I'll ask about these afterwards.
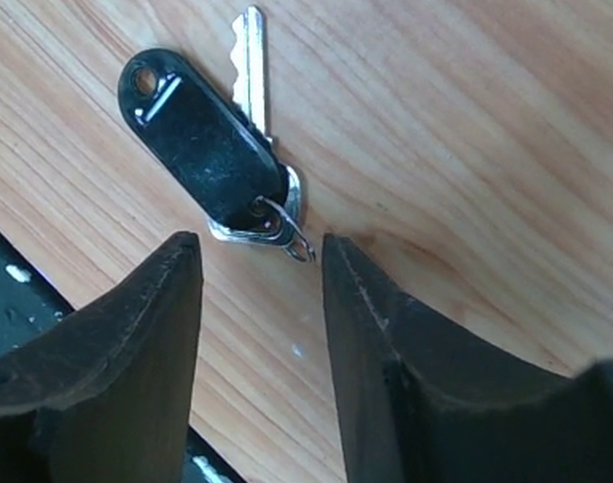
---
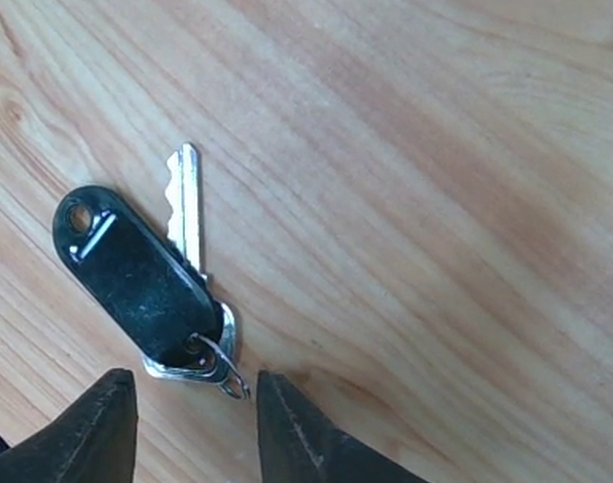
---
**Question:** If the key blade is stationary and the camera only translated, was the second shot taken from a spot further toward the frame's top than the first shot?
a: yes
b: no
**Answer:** a

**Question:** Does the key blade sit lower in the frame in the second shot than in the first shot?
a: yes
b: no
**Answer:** a

